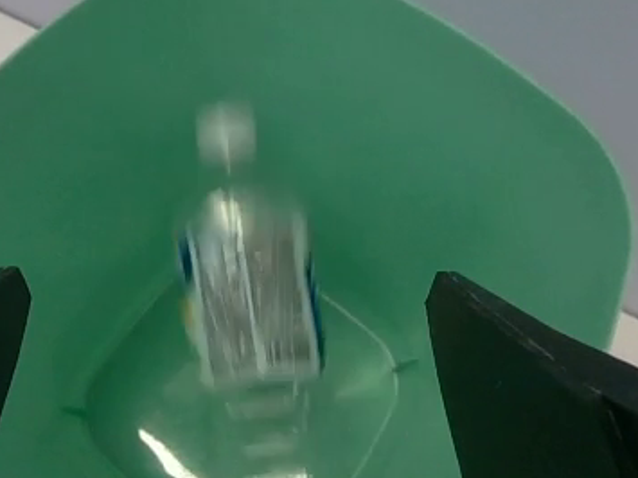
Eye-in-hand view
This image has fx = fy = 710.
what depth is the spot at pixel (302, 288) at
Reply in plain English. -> It's roughly 0.366 m from the lens.
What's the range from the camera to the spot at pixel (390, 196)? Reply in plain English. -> The depth is 0.330 m.
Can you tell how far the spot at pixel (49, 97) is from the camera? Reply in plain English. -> It's about 0.248 m away.
